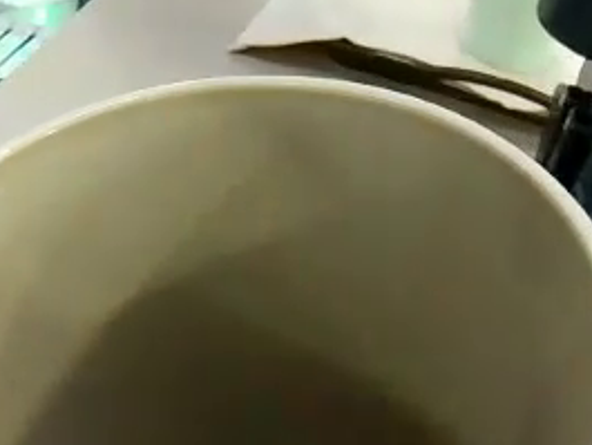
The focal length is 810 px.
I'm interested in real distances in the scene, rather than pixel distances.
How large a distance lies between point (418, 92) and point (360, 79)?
40 mm

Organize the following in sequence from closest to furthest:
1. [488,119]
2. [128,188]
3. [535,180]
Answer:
1. [535,180]
2. [128,188]
3. [488,119]

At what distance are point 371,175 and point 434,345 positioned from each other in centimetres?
3.0

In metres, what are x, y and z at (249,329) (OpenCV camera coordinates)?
(-0.008, 0.018, 0.138)

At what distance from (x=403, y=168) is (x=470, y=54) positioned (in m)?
0.506

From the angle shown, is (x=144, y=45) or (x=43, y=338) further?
(x=144, y=45)

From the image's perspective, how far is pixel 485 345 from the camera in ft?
0.377

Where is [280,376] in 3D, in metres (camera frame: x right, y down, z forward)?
(-0.003, 0.028, 0.144)

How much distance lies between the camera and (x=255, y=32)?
0.569m

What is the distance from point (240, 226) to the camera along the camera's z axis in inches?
4.96

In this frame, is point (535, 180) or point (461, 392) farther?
point (461, 392)

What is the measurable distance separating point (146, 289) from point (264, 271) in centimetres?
1.9

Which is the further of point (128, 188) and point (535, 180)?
point (128, 188)

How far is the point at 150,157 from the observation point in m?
0.116

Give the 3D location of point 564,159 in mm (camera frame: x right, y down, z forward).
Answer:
(90, -23, 264)

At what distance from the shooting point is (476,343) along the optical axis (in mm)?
117

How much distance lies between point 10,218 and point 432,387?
0.072 metres

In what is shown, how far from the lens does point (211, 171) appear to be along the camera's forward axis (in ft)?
0.394

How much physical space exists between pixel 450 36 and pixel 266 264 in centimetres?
51.7

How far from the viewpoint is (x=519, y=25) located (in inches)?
21.64

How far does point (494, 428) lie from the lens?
11.8 cm

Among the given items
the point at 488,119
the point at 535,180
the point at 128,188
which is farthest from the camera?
the point at 488,119

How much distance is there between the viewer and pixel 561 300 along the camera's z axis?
9.4 cm
